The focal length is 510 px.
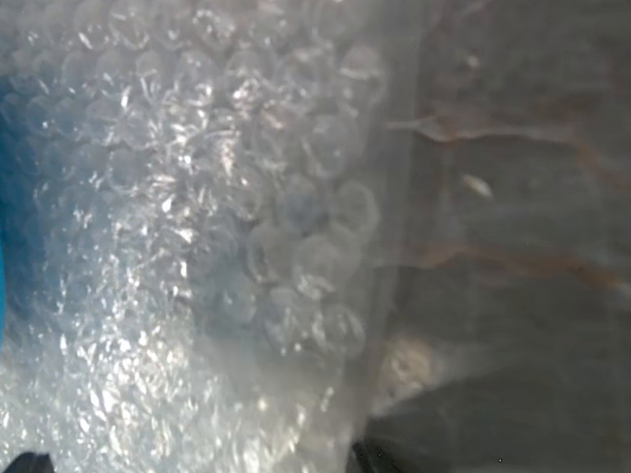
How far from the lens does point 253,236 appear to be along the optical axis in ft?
0.324

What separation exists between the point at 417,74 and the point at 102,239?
79 mm

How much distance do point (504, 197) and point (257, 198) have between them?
40 mm

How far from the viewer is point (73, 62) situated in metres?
0.101

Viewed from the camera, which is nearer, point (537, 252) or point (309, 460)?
point (537, 252)

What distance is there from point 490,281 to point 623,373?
0.019 metres

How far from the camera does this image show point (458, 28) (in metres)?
0.075

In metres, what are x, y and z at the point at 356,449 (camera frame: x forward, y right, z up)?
(0.101, 0.006, -0.036)

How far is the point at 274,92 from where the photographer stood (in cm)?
8.7

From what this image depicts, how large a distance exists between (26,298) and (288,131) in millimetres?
98

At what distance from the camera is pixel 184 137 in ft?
0.319

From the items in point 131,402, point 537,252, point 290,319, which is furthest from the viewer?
point 131,402

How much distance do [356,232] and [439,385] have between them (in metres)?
0.027

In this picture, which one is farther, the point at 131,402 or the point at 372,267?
the point at 131,402

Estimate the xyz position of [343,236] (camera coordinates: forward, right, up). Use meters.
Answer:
(0.092, 0.004, 0.000)

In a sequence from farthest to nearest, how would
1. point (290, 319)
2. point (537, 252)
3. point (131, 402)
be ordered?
1. point (131, 402)
2. point (290, 319)
3. point (537, 252)

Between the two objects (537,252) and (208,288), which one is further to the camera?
(208,288)

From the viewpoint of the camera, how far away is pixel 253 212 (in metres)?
0.097

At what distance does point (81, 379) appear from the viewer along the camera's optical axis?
0.447 feet

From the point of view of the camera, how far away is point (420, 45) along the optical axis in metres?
0.077

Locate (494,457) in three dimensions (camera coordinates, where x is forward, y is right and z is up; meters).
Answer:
(0.095, 0.027, -0.033)

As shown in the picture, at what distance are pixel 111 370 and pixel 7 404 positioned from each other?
0.061 metres

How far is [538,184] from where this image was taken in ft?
0.257
